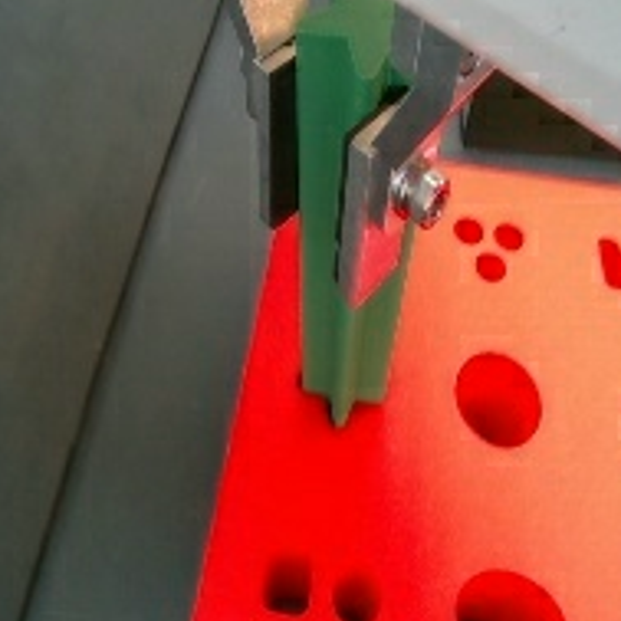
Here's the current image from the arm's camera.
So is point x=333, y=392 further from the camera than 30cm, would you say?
no
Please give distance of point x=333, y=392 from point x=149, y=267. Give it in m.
About 0.161m apart.
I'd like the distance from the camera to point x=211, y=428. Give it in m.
I'd say 0.257m.
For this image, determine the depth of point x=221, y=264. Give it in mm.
Roughly 310mm from the viewpoint.
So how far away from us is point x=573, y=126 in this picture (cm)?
Roughly 35.9cm.
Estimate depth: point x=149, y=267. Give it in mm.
Around 308mm.
